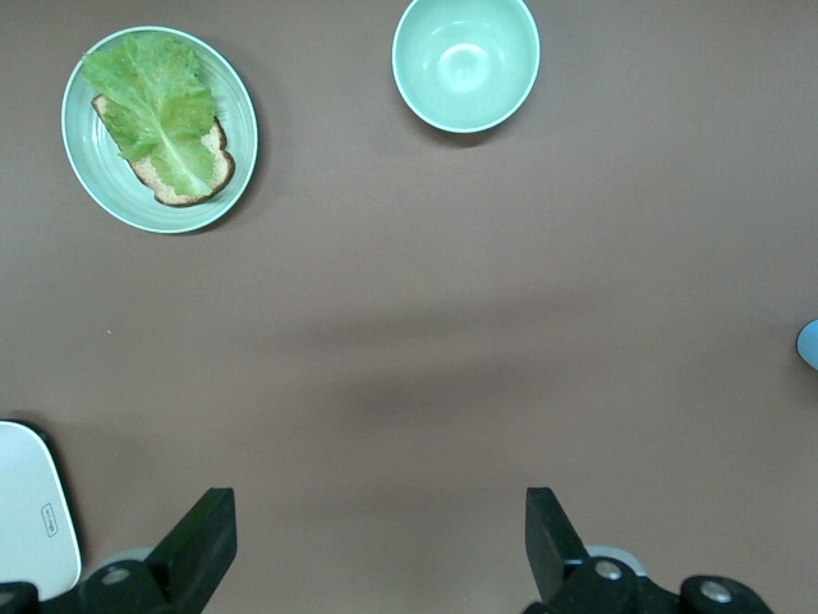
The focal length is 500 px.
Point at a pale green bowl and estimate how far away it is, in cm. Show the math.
Position in the image: (464, 54)
Opposite edges: (393, 66), (538, 66)
Apparent size = 538 − 393 = 145 px
Real size ≈ 13.6 cm
Depth = focal length × real size ÷ apparent size = 500 × 13.6 ÷ 145 = 46.9 cm
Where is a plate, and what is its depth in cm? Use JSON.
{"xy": [104, 173], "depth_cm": 51.8}
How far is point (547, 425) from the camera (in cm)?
57.8
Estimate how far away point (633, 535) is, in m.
0.605
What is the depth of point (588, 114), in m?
0.509
